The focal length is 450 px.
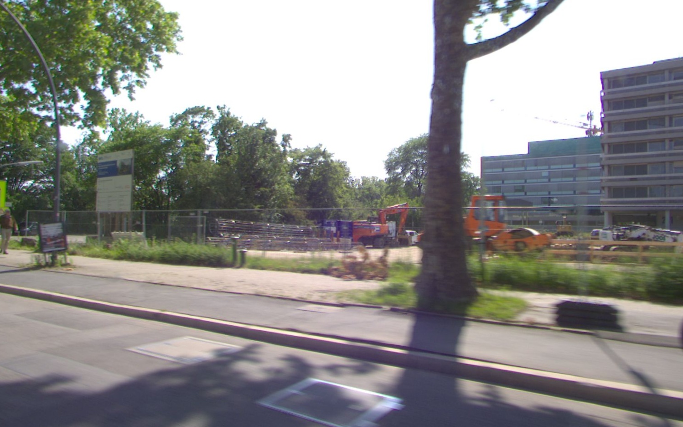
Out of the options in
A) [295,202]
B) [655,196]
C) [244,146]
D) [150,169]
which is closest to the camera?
[150,169]

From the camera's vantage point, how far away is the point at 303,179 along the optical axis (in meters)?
48.9

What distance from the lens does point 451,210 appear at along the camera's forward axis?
25.7 ft

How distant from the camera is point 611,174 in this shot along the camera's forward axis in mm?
77501

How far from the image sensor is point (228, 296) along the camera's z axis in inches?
367

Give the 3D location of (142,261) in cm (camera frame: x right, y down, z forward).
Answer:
(-746, 172, 1676)

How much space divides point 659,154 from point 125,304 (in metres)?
85.6

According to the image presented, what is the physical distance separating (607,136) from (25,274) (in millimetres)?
85319

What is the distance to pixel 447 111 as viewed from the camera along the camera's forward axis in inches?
314

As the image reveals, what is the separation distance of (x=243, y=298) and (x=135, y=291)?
109 inches

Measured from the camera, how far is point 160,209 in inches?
1435

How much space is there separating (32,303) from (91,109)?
14.3m

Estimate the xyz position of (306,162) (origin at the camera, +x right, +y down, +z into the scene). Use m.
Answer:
(-3.87, -5.31, 48.46)

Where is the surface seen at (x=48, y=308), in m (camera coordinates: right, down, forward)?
(-5.73, 1.77, 8.71)

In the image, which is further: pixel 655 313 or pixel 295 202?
pixel 295 202

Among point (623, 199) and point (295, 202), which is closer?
point (295, 202)

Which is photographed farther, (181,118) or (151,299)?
(181,118)

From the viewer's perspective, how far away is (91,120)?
19.9 metres

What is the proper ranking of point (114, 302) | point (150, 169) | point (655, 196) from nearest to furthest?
1. point (114, 302)
2. point (150, 169)
3. point (655, 196)

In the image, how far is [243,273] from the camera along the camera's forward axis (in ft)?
43.3

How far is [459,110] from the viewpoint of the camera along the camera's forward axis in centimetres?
805

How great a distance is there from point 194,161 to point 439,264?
30.4 m

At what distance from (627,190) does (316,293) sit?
272 ft
